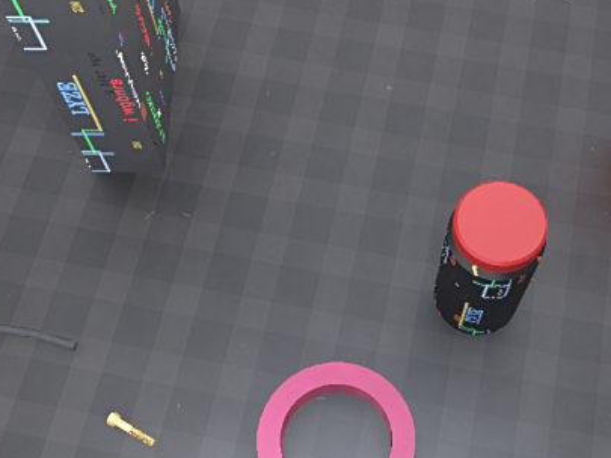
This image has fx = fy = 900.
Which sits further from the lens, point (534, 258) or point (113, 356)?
point (113, 356)
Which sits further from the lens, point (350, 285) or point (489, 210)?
point (350, 285)
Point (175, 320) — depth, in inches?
~26.3 inches
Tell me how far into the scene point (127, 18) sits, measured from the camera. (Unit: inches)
~23.8 inches
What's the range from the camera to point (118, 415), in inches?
~25.0 inches
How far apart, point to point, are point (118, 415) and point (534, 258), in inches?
~12.1 inches
